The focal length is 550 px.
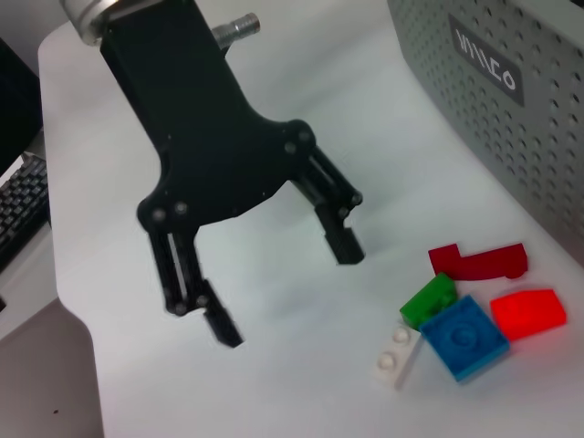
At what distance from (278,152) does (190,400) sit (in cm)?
17.6

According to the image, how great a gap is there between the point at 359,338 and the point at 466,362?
0.200 feet

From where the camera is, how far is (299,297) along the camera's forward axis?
13.26 inches

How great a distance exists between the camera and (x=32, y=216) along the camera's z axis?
0.791 metres

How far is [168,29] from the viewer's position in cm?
21.3

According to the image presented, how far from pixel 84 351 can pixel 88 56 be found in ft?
1.404

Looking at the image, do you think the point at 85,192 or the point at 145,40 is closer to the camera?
the point at 145,40

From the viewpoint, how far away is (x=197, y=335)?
35.0 cm

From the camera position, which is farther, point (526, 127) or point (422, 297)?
point (422, 297)

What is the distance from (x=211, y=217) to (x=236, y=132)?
36 millimetres

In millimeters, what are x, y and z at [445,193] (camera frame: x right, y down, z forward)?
(90, -17, 339)

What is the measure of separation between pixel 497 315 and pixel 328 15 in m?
0.314

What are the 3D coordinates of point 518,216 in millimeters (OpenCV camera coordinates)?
(124, -3, 312)

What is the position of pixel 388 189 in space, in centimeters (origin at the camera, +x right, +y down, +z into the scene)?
(5.8, -2.1, 35.6)

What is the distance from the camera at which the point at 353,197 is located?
261mm

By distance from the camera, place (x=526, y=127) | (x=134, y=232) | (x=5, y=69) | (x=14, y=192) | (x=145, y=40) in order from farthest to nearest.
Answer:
(x=14, y=192)
(x=5, y=69)
(x=134, y=232)
(x=526, y=127)
(x=145, y=40)

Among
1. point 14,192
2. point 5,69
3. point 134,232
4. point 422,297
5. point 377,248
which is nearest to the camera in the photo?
point 422,297

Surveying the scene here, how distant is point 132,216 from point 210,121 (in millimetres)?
242

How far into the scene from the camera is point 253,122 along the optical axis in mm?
219

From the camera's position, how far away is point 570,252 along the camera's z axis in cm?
27.6

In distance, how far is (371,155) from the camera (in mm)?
377

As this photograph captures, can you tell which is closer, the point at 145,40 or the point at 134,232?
the point at 145,40

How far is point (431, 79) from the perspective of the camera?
0.341 meters
